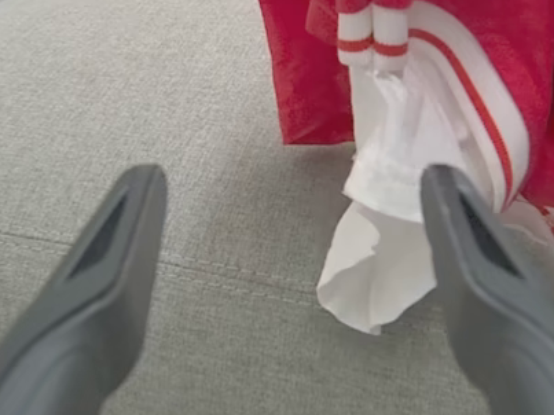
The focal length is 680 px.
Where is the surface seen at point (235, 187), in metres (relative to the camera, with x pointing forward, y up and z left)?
(0.318, 0.010, 0.020)

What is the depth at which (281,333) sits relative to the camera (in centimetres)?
29.0

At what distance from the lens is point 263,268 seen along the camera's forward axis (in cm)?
29.5

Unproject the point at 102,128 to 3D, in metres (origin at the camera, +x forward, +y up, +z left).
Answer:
(0.351, 0.041, 0.091)

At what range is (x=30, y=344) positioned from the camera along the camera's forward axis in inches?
3.05

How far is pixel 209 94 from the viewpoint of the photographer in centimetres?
36.7

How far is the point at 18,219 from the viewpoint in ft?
1.066

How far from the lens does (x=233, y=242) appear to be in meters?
0.302

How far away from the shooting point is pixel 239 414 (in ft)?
0.992

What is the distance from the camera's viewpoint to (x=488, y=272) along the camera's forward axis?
8.1cm

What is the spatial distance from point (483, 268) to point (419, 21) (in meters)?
0.148

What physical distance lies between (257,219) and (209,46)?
5.83 inches

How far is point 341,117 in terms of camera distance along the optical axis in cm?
27.4

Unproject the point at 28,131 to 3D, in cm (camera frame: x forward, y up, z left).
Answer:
(35.5, 4.0, 13.0)
